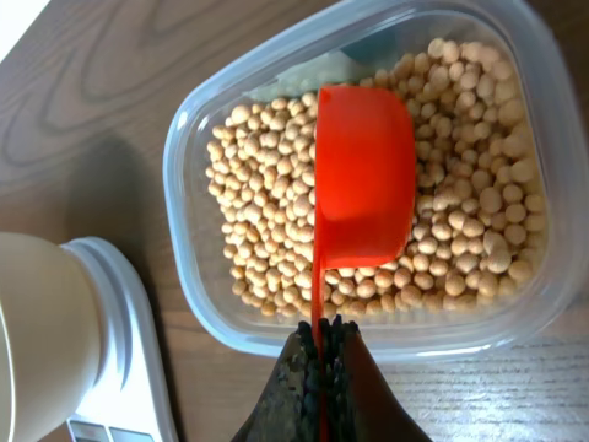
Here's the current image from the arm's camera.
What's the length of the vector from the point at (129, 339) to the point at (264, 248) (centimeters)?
18.6
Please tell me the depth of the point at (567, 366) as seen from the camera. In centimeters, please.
15.7
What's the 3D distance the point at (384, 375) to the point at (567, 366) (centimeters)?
8.5
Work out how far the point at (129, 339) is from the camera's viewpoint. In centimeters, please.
30.6
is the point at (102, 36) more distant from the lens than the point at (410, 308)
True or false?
true
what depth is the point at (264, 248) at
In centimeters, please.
17.8
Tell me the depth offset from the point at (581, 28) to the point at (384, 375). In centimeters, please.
6.1
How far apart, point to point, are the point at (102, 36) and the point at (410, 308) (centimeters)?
34.7
